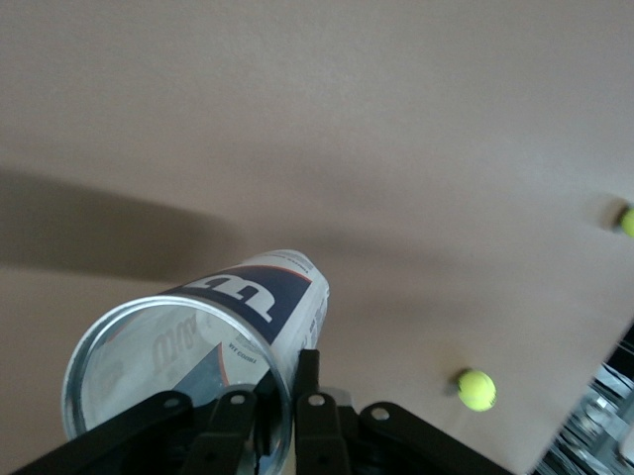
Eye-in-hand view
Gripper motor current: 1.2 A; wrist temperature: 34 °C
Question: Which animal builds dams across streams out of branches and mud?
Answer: Beavers build dams out of branches and mud.

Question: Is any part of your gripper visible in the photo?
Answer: Yes, its black fingers can be seen at the bottom.

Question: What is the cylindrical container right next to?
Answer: The black gripper fingers

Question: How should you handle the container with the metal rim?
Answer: Grip its side gently but firmly so that you don't dent it or let it slip.

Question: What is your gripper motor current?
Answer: 1.2 A

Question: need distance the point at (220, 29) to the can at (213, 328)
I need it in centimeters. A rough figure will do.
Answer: 25

